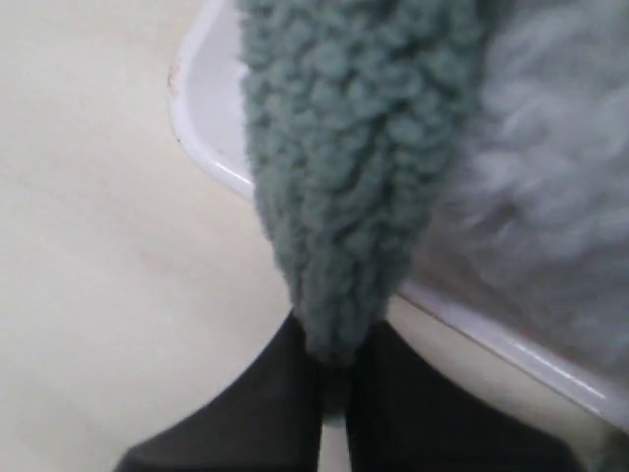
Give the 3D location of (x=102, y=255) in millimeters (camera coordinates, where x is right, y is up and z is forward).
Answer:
(-70, -13, 163)

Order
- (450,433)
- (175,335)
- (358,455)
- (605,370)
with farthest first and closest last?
1. (175,335)
2. (605,370)
3. (358,455)
4. (450,433)

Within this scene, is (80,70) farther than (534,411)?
Yes

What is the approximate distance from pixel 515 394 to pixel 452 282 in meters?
0.034

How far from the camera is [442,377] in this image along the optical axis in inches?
3.05

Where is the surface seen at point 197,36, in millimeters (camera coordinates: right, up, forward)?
(-39, 61, 164)

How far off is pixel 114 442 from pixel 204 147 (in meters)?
0.098

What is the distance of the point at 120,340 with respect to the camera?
0.519 feet

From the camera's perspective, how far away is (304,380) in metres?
0.078

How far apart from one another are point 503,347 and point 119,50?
15.6 centimetres

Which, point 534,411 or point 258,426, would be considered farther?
point 534,411

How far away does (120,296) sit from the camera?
0.160m

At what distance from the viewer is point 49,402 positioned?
0.161m

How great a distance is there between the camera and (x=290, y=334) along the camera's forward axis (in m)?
0.094

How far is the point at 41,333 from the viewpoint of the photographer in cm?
16.5

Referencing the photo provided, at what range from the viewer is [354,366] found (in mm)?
89

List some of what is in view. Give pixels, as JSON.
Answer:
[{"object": "green scarf", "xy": [343, 188]}]

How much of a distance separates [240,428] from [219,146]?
11.0 cm
